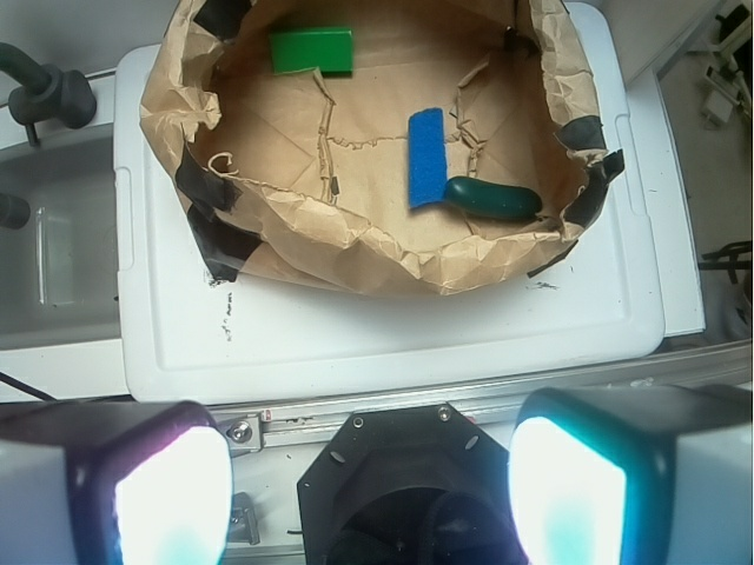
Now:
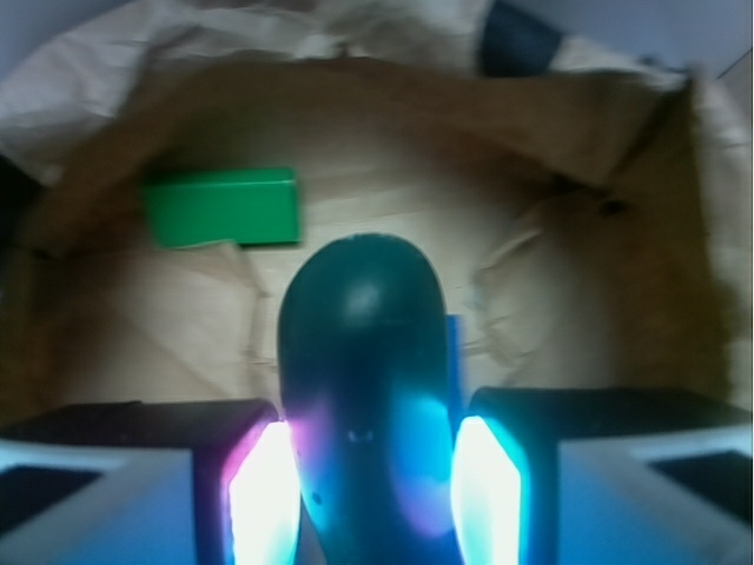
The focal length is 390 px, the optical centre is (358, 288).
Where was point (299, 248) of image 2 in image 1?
[353, 79]
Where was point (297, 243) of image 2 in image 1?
[352, 73]
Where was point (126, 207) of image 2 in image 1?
[259, 48]
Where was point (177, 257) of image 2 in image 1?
[284, 80]
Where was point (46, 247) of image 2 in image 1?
[217, 63]
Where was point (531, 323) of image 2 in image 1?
[487, 125]
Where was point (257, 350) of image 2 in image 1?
[328, 132]
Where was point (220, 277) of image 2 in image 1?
[309, 92]
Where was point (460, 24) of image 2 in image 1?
out of view
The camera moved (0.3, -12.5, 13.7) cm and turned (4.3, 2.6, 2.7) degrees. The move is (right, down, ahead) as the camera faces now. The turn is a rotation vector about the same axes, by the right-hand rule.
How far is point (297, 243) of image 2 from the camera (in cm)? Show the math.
In image 1: (352, 73)
Lens distortion: small
Without the rotation = (352, 73) rotated by (-4.3, -2.6, -2.7) degrees = (326, 110)
Disparity in y = 110 - 243 = -133 px
Pixels from centre = 110 - 288 = -178 px
Depth = (focal length * move down - pixels from centre * move ahead) / disparity = (390 * (-12.5) - (-178) * 13.7) / (-133) = (-4875 - (-2438.6)) / (-133) = -2436.4 / (-133) = 18.3 cm
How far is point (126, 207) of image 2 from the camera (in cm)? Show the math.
In image 1: (259, 48)
Lens distortion: too large to triangulate
Depth by eye ≈ 16.6 cm
